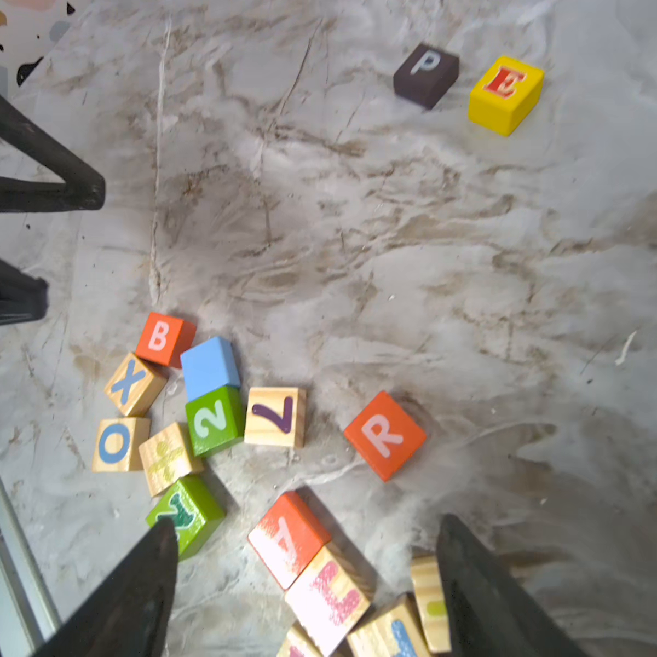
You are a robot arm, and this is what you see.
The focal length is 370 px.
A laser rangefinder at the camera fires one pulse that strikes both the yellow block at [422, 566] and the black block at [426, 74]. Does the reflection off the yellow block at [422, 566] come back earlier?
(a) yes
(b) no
(a) yes
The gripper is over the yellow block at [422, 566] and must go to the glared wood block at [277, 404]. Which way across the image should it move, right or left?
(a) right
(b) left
(b) left
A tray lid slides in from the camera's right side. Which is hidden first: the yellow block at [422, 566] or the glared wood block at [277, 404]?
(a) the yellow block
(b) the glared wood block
(a) the yellow block
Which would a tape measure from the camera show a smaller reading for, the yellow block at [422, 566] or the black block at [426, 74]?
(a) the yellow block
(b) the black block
(a) the yellow block
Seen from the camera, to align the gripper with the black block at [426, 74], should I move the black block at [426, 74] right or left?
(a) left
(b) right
(a) left
